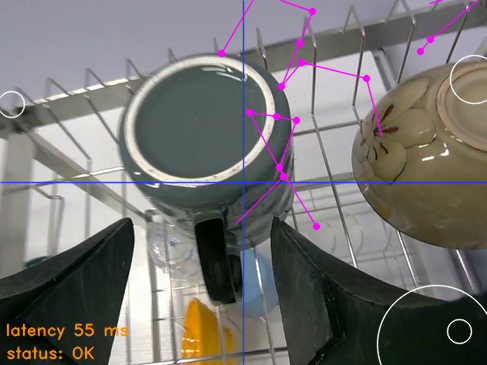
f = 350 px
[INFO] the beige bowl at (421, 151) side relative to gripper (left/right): right
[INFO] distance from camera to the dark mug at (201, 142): 6 inches
